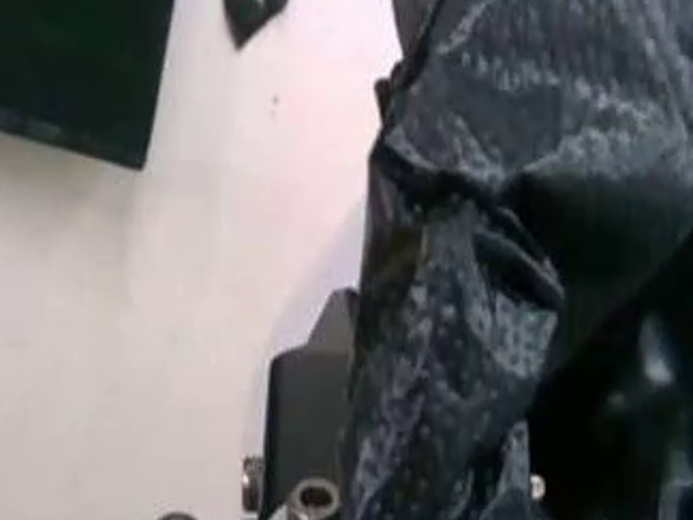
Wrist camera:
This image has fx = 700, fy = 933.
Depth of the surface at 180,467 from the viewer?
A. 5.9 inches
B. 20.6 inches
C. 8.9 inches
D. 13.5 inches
B
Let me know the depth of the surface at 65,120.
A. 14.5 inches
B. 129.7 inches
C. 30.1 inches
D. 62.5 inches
A
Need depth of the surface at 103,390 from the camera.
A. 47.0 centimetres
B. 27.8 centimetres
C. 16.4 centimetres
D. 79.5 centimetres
A
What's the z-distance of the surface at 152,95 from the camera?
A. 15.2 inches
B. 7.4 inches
A
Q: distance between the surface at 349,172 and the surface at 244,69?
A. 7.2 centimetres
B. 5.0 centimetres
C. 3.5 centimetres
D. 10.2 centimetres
D
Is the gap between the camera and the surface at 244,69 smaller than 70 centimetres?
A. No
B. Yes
B
